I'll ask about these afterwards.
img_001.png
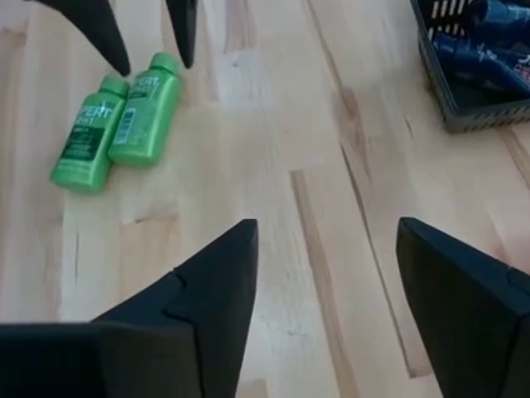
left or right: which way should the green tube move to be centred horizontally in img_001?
Right.
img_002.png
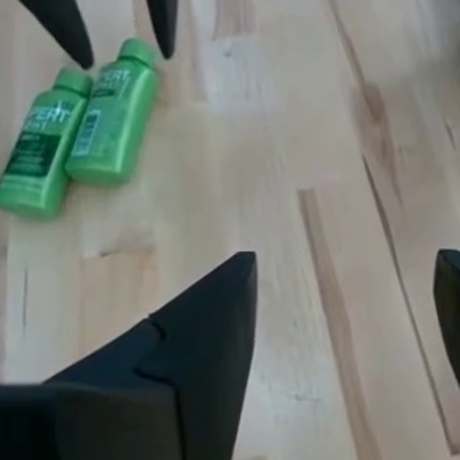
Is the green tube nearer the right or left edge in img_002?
Left.
